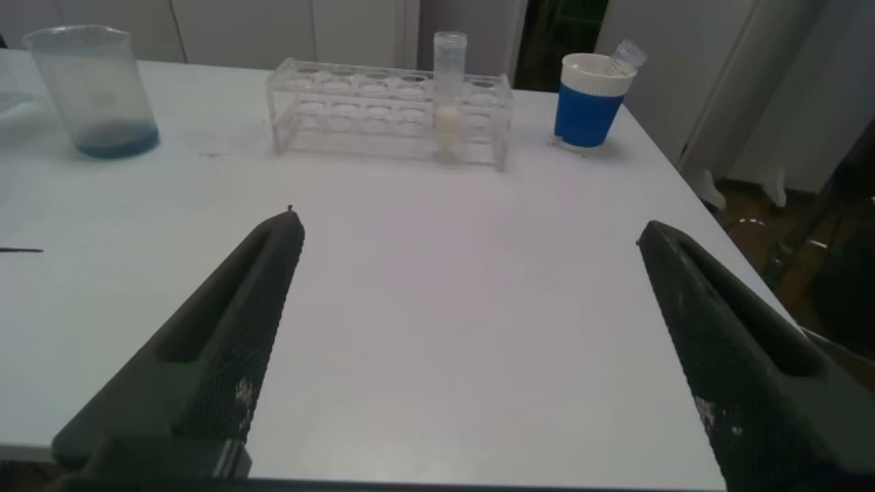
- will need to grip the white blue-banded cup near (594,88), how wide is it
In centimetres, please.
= 6.2
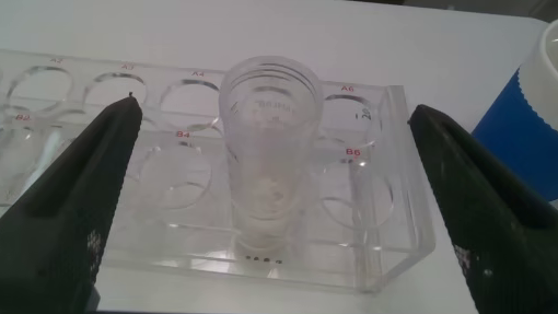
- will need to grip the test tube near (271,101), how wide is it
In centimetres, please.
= 2.7
